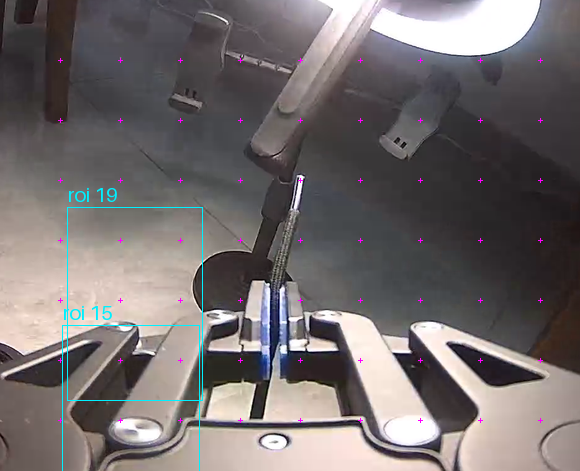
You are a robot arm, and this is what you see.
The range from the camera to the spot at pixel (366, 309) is 54.8 centimetres.
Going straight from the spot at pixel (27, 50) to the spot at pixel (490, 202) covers 105.4 centimetres.
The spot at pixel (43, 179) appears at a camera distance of 54.8 centimetres.
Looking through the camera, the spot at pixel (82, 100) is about 74.5 centimetres away.
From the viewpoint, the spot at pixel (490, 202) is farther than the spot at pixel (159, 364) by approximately 80.8 centimetres.
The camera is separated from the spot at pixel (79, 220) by 51.5 centimetres.
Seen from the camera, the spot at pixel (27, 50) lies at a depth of 85.5 centimetres.
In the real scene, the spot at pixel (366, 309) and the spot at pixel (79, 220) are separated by 35.8 centimetres, point to point.
